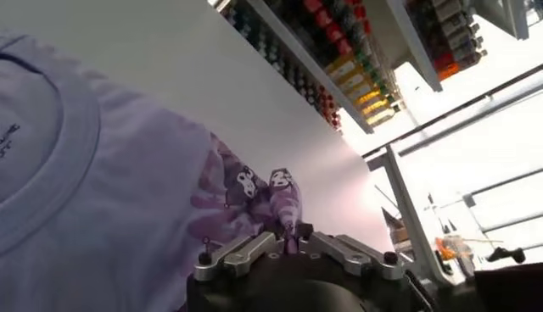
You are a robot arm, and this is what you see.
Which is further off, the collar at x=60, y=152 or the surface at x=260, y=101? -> the surface at x=260, y=101
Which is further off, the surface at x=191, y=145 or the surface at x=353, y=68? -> the surface at x=353, y=68
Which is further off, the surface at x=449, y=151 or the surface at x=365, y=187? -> the surface at x=449, y=151
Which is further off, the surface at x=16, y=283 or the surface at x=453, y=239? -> the surface at x=453, y=239
